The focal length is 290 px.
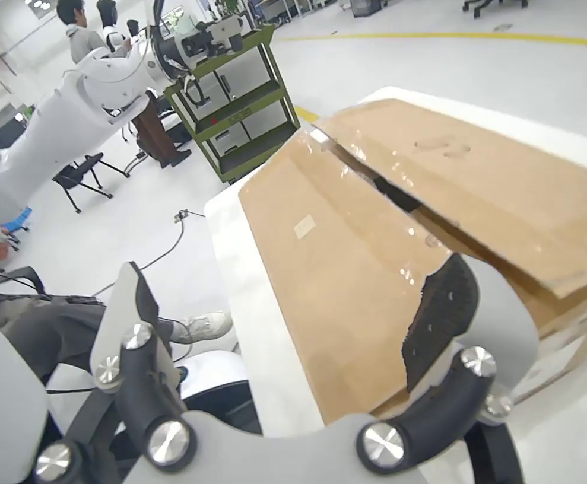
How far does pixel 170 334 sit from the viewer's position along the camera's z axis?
890 mm

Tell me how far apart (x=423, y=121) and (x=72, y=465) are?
1.120 ft

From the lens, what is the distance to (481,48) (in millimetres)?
2095

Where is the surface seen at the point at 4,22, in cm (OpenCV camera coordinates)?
(-463.4, -356.0, 403.5)

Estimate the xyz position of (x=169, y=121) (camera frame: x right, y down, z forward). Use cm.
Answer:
(-136.8, -129.2, 302.9)

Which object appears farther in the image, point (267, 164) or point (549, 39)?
point (549, 39)

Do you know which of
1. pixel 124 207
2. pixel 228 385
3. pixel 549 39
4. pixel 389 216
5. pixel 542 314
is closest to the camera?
pixel 542 314

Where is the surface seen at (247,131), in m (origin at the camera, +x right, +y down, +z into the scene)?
(-0.352, -0.777, 2.039)

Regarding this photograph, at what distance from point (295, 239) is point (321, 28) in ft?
18.701

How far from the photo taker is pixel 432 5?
10.805 ft

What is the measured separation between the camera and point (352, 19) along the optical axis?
434.9 centimetres

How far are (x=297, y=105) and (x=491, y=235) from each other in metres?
2.863

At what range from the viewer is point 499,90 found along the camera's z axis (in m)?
1.644

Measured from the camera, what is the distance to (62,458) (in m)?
0.059

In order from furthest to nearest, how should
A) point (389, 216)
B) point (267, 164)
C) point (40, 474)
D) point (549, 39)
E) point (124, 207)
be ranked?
point (124, 207) > point (549, 39) > point (267, 164) > point (389, 216) > point (40, 474)

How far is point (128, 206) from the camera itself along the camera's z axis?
2605mm

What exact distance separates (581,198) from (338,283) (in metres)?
0.163

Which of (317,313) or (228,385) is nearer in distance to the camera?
(317,313)

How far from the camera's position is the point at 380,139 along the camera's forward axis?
282 mm

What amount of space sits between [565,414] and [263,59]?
2.079m

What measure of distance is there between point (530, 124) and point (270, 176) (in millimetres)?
443

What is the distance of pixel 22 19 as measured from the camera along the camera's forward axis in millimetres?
4140

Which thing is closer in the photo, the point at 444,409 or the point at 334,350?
the point at 444,409
